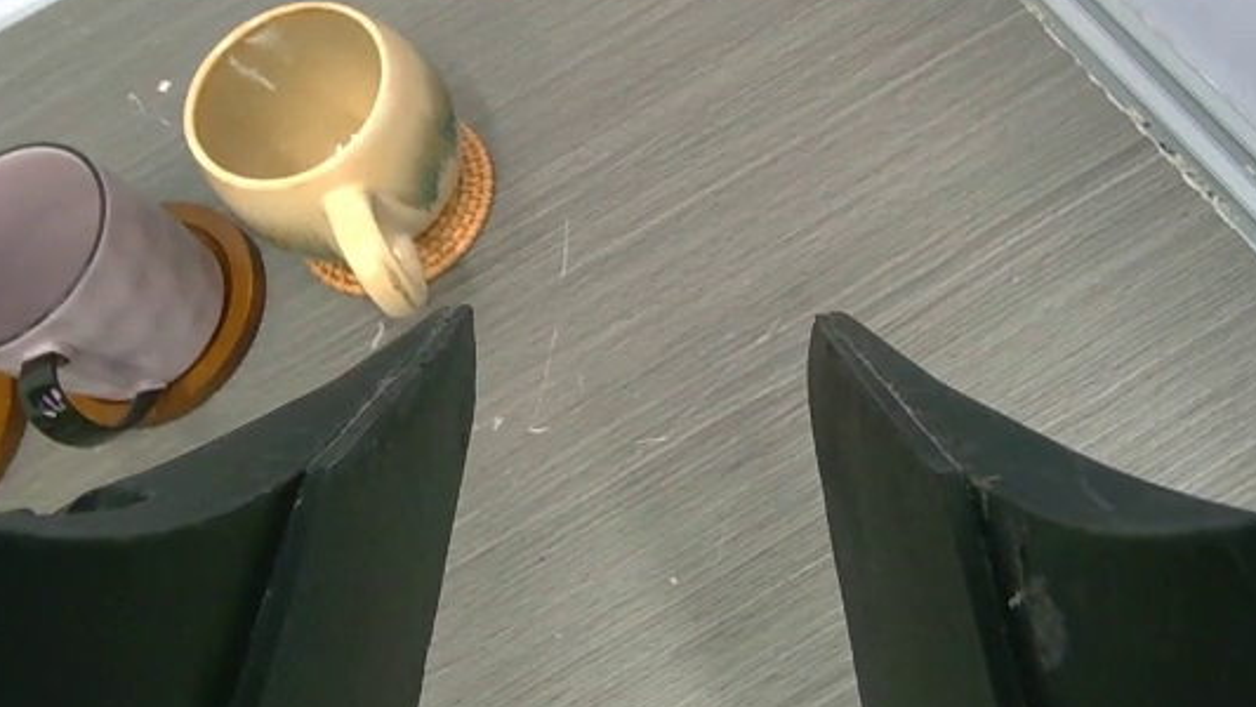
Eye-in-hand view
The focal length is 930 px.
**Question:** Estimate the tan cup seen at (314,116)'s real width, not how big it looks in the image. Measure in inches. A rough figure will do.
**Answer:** 4in

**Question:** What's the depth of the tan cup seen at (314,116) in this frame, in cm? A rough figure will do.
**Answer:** 41cm

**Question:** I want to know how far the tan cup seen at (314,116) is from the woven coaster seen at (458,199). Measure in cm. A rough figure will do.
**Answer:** 7cm

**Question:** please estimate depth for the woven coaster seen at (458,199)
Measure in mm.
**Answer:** 416mm

